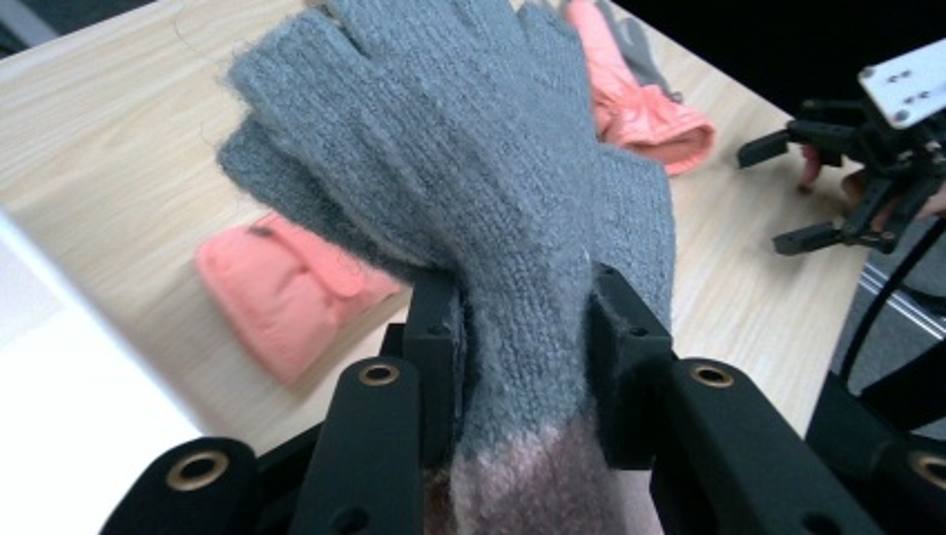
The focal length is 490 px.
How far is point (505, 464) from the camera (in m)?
0.083
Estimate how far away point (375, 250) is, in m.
0.102
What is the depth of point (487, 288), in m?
0.089
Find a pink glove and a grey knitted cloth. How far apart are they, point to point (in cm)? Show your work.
Pink glove: at (291, 286), depth: about 25.8 cm
Grey knitted cloth: at (416, 146), depth: about 8.8 cm
Gap across the image: about 9.2 cm
Depth gap = 25.8 - 8.8 = 17.0 cm
Total distance = sqrt(gap across the image^2 + depth gap^2) = sqrt(9.2^2 + 17.0^2) = 19.3 cm
